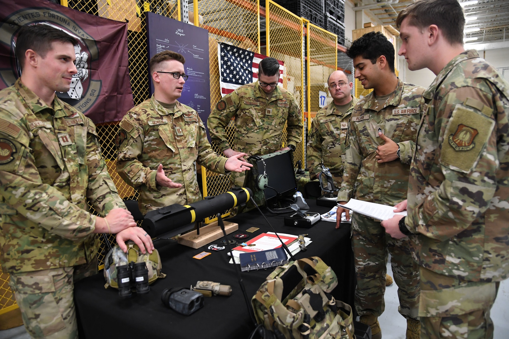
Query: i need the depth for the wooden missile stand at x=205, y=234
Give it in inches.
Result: 63.0 inches
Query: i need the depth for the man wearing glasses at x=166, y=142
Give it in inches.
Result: 71.4 inches
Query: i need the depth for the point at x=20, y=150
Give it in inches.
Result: 46.3 inches
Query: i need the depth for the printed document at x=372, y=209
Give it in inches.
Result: 58.1 inches
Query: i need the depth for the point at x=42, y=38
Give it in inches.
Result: 49.6 inches
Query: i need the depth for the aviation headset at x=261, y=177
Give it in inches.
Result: 77.0 inches
